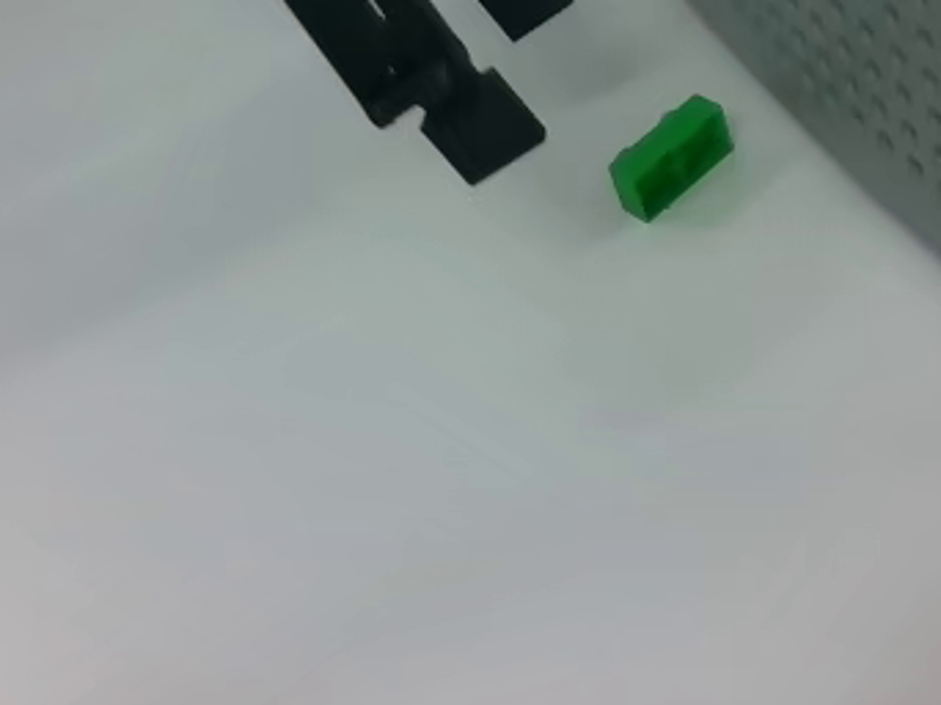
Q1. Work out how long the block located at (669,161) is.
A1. Around 1.3 inches, longest side.

